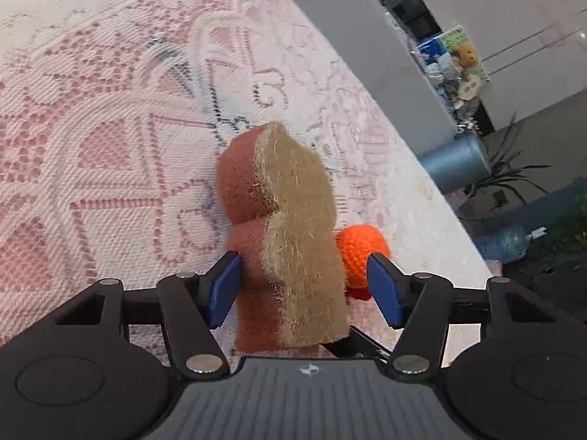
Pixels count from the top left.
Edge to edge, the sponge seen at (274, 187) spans 5.0 cm.
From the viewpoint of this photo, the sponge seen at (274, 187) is 16.1 cm away.
